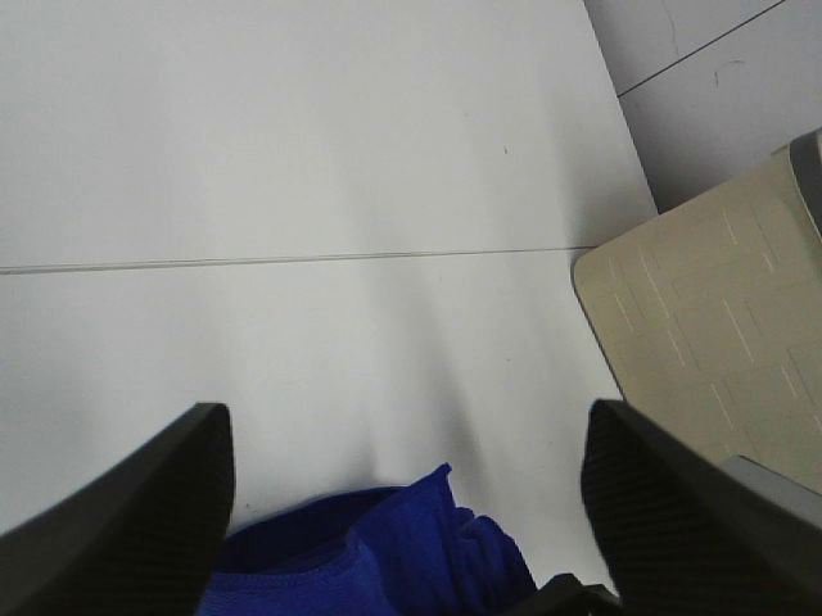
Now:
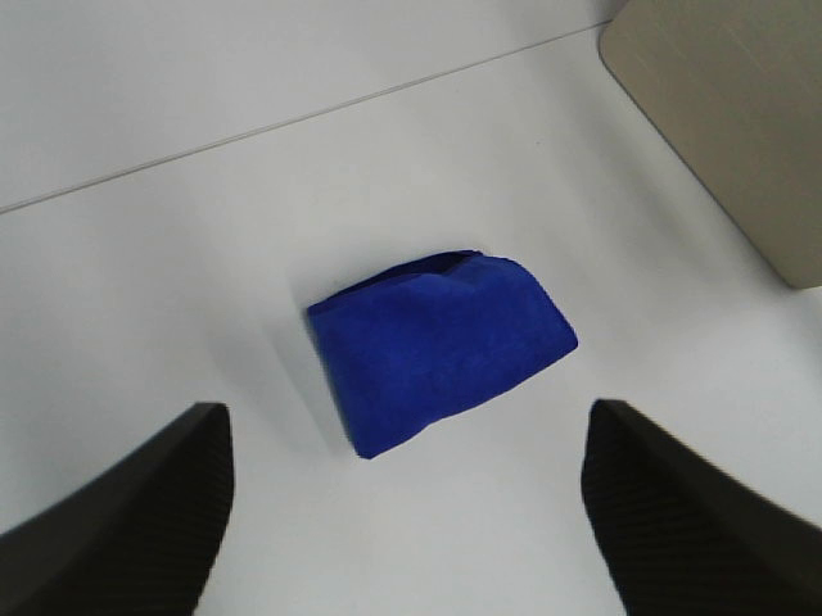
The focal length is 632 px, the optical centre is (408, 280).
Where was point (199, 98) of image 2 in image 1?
[146, 198]
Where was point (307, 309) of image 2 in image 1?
hidden
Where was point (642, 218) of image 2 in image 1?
hidden
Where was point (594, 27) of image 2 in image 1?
[570, 249]
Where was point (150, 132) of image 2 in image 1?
[61, 224]
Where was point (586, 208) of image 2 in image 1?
[544, 448]
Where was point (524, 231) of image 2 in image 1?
[483, 465]
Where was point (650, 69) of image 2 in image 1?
[624, 314]
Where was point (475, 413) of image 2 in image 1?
out of view
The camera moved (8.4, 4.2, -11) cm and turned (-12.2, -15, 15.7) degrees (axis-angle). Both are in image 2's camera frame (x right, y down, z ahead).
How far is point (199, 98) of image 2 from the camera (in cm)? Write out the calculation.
Same point in image 1: (146, 198)
Lens distortion: small
Corrected for the turn = (146, 198) rotated by (12.2, 15, -15.7) degrees = (287, 119)
Disparity in x = 287 - 199 = 88 px
Pixels from centre = 287 - 408 = -121 px
Depth = (focal length * move right - pixels from centre * move ahead) / disparity = (632 * 8.4 - (-121) * (-11)) / 88 = (5308.8 - 1331) / 88 = 3977.8 / 88 = 45.2 cm
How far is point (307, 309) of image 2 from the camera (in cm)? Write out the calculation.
Same point in image 1: hidden, so can't triangulate
Depth ≈ 43.3 cm
